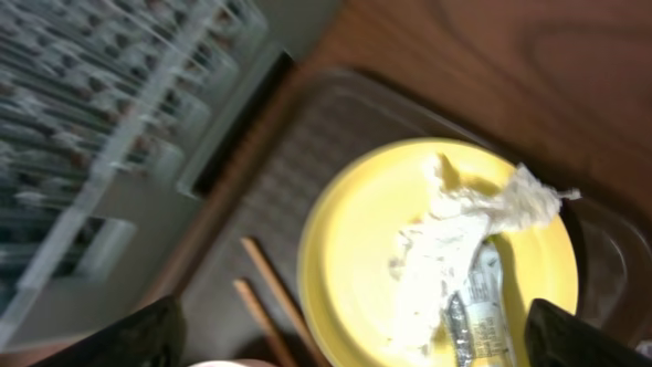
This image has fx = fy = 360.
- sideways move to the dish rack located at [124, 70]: left by 23.0 centimeters
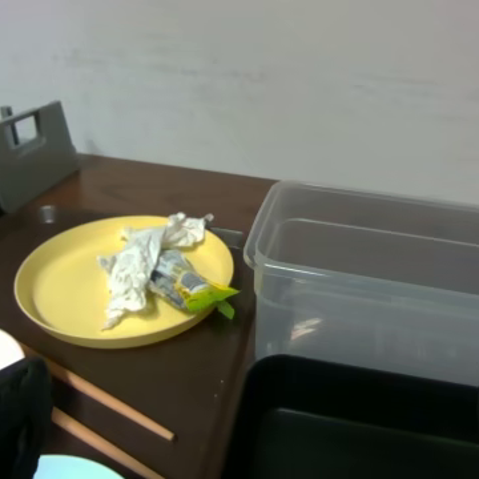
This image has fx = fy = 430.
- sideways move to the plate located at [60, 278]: left by 18.2 centimeters
